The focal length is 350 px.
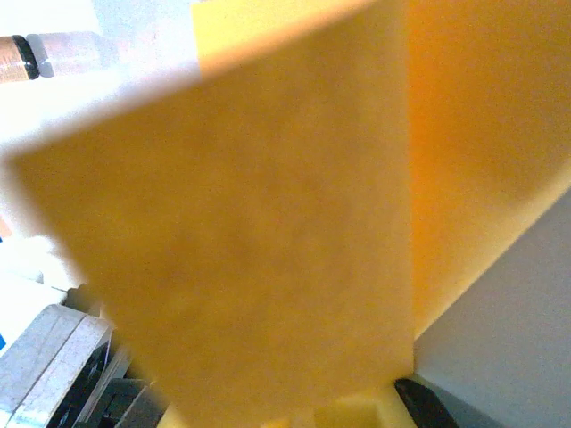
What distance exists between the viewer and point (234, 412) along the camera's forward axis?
0.197ft

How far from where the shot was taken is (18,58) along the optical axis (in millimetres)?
360

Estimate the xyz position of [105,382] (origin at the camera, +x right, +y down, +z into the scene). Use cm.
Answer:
(-8.7, 8.2, 16.9)

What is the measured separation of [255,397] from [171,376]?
0.57 inches

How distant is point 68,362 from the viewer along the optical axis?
4.43 inches

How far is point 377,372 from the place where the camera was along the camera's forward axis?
0.214ft

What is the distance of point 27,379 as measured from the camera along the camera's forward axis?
105mm

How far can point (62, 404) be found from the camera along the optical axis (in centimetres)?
11.4

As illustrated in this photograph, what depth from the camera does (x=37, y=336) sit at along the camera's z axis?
0.376 ft

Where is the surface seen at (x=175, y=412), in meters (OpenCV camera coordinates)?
(-0.017, 0.031, 0.055)

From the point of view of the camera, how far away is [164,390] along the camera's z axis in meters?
0.057

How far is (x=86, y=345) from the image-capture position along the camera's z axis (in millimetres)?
119

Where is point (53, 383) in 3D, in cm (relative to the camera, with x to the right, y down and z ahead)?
(-7.1, 5.3, 10.8)
